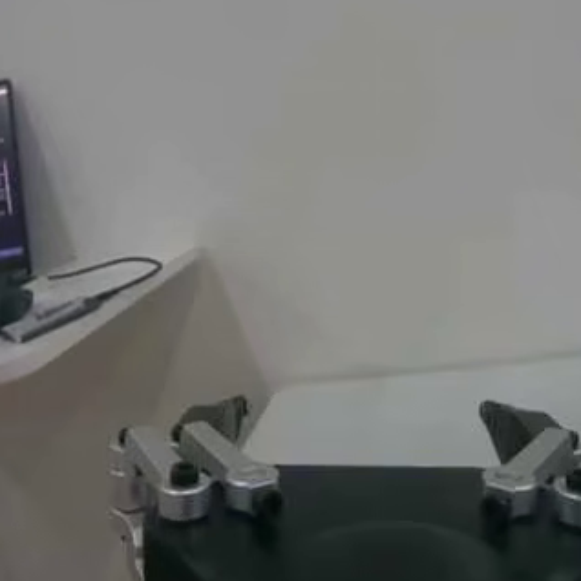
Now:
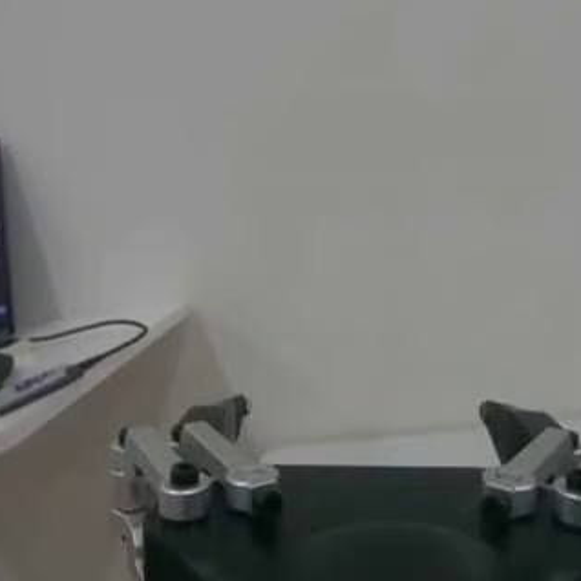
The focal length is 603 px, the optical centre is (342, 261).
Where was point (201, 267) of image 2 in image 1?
[213, 208]
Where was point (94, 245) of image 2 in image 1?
[107, 187]
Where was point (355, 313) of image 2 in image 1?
[365, 252]
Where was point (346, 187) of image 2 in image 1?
[356, 126]
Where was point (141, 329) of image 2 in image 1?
[156, 266]
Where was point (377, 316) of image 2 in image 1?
[387, 256]
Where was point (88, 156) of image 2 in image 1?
[99, 97]
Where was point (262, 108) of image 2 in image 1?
[272, 47]
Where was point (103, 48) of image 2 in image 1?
out of view
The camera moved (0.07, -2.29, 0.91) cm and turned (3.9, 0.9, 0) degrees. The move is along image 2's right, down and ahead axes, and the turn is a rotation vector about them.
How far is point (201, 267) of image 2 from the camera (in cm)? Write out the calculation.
In image 1: (213, 208)
Lens distortion: small
Without the rotation = (213, 208) rotated by (-3.9, -0.9, 0) degrees = (204, 249)
Shift in y = 249 − 267 = -18 px
Pixels from centre = 249 − 261 = -12 px
Depth = (focal length × move down − pixels from centre × move ahead) ÷ shift = (603 × (-2.29) − (-12) × 0.91) ÷ (-18) = (-1380.87 − (-10.92)) ÷ (-18) = -1369.95 ÷ (-18) = 76.1 cm
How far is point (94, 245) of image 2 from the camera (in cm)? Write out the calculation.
In image 1: (107, 187)
Lens distortion: small
Without the rotation = (107, 187) rotated by (-3.9, -0.9, 0) degrees = (97, 228)
Shift in y = 228 − 245 = -17 px
Pixels from centre = 228 − 261 = -33 px
Depth = (focal length × move down − pixels from centre × move ahead) ÷ shift = (603 × (-2.29) − (-33) × 0.91) ÷ (-17) = (-1380.87 − (-30.03)) ÷ (-17) = -1350.84 ÷ (-17) = 79.5 cm
